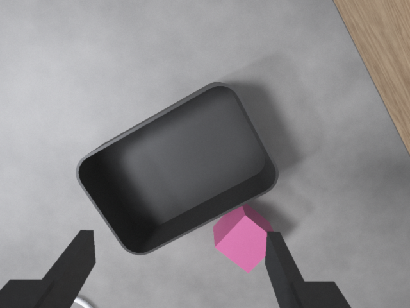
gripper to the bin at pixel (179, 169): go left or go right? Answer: left
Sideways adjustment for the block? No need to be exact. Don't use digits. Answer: five centimetres right
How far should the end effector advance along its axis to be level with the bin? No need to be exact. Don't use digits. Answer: seventeen centimetres
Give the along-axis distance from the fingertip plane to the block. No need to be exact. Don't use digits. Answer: thirteen centimetres
